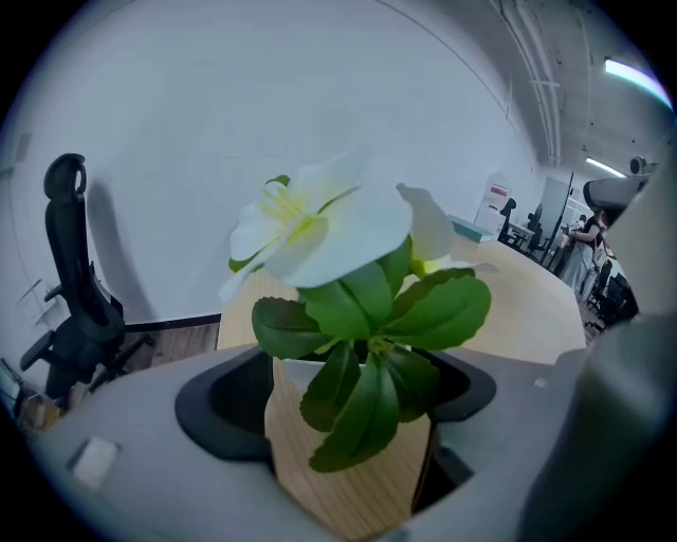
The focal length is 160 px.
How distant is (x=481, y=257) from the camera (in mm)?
368

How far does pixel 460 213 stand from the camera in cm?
133.5

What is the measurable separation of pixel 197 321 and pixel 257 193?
0.93 m

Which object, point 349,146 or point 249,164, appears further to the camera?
point 349,146

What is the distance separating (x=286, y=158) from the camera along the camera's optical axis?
23.98 inches

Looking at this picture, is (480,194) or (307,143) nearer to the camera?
(307,143)

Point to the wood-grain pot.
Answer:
(344, 482)

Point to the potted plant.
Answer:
[354, 308]

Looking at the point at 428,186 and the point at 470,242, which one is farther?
the point at 428,186

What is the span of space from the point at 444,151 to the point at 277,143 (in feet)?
3.68

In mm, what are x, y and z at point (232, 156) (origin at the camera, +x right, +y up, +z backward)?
(-454, 467, -511)

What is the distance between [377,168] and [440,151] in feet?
1.90

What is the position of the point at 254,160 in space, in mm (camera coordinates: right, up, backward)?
(-370, 461, -561)

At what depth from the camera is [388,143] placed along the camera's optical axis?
0.74 meters

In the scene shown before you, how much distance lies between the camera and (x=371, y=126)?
2.154ft

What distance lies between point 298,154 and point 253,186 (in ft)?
0.83

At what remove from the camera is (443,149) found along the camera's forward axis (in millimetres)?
876

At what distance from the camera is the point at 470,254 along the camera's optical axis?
1.231 ft

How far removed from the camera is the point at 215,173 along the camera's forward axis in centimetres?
51.4
